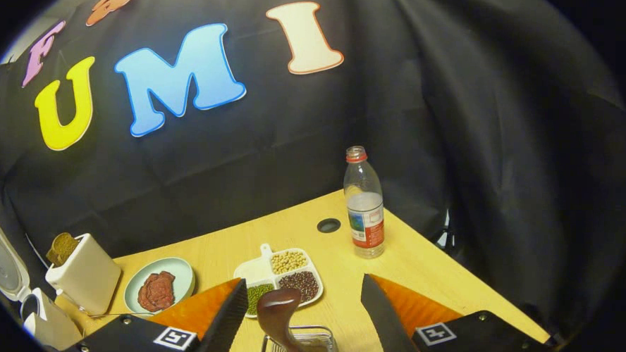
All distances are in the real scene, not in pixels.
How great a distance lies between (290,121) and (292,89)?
4.02 inches

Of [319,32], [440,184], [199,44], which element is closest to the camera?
[199,44]

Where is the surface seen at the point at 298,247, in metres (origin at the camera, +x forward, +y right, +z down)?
(0.422, -0.027, 0.159)

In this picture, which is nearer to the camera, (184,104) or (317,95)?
(184,104)

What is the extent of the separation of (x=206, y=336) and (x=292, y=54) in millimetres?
659

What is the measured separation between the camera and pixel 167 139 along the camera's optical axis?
501mm

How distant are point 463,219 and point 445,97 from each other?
41.7cm

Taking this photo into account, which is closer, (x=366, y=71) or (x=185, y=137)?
(x=185, y=137)

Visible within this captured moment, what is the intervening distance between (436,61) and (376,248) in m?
0.581

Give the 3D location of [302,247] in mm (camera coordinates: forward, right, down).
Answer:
(420, -20, 158)

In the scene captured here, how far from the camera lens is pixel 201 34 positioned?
1.487ft

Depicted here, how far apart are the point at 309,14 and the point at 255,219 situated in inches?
28.30

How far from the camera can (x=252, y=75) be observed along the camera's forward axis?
529 mm

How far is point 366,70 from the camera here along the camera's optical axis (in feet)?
1.927

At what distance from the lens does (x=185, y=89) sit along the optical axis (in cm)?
48.6

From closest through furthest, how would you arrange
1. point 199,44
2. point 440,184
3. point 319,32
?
point 199,44 → point 319,32 → point 440,184

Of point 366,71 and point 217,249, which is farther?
point 366,71

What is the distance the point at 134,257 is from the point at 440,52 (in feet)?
3.695

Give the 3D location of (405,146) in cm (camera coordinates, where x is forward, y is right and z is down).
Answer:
(62.8, 27.5, -10.2)

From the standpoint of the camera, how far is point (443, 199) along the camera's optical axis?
64.9cm

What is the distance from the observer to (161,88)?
1.511ft

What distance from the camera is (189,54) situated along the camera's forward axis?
46.1cm

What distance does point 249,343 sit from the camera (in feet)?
0.750
